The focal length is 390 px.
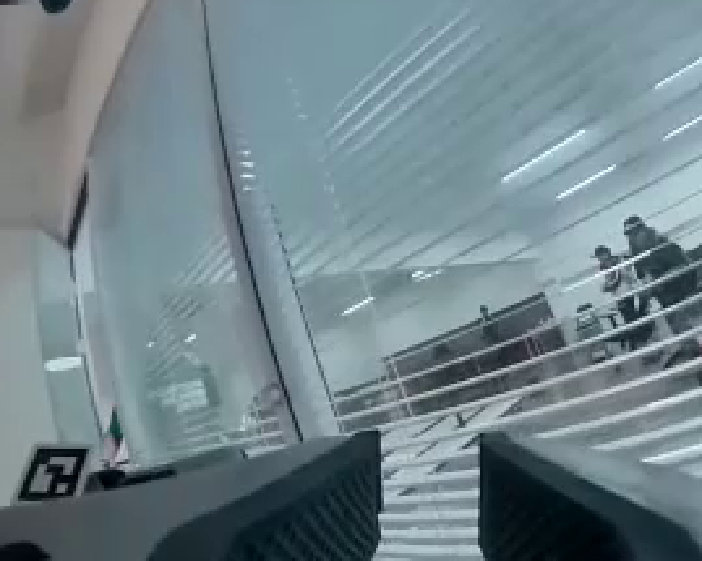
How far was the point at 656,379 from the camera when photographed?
224 mm

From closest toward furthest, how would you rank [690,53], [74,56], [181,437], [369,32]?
[690,53] < [369,32] < [181,437] < [74,56]

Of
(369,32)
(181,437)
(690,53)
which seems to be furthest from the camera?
(181,437)

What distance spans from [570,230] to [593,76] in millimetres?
119

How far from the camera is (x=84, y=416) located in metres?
1.672

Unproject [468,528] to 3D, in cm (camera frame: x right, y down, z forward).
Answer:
(10.4, 24.1, 34.1)

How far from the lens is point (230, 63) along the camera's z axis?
565 mm

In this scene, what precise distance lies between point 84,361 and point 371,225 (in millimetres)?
1885

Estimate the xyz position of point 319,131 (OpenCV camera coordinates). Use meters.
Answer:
(-0.039, -0.171, 0.438)

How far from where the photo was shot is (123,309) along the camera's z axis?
1.012m

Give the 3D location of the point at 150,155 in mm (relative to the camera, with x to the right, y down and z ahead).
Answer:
(-448, -263, 814)

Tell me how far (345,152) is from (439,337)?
0.219 metres

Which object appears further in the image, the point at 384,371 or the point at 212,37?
the point at 212,37

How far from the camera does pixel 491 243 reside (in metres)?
0.308

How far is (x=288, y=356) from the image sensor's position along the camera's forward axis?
19.30 inches

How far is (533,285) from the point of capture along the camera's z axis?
11.22 inches

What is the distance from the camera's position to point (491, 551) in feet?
0.311

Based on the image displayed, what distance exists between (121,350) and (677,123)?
1.273 m

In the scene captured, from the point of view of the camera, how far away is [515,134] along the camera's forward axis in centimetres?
28.2

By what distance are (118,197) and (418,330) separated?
0.980 meters

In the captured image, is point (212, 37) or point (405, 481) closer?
point (405, 481)

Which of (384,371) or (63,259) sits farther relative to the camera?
(63,259)

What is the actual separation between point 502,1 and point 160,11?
90.0 centimetres
